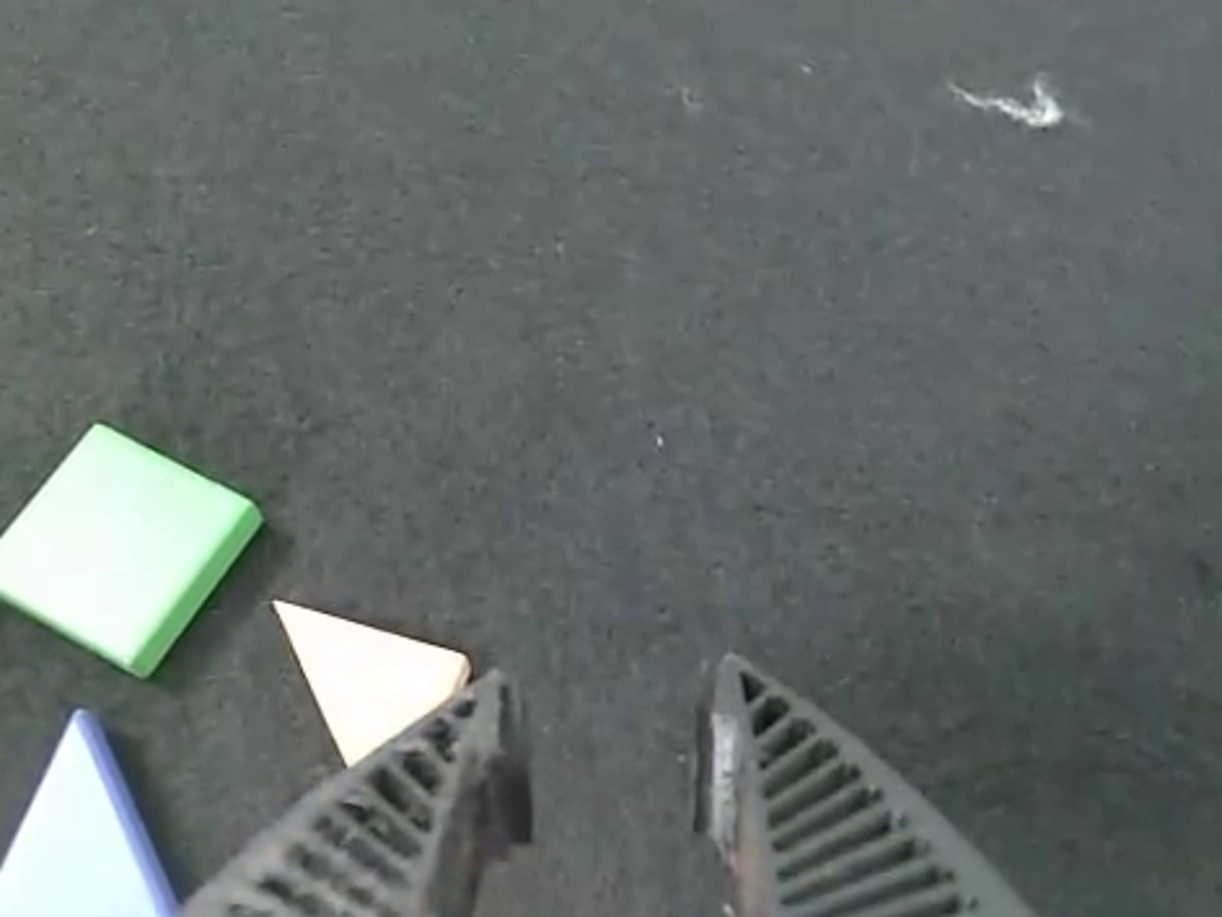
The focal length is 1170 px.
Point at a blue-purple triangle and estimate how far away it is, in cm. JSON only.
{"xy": [66, 879], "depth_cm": 18.1}
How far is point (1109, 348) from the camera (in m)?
0.227
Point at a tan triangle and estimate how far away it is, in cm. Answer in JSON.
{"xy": [376, 674], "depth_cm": 19.6}
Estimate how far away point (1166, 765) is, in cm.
19.3
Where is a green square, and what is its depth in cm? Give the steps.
Pixel: (117, 542)
Endpoints: (55, 631), (178, 465)
Size in pixels = sqrt((178 - 55)^2 + (631 - 465)^2) = 207 px
Physical size ≈ 3.5 cm
Depth = focal length * physical size / size in pixels = 1170 * 3.5 / 207 = 19.8 cm
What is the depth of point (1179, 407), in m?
0.221
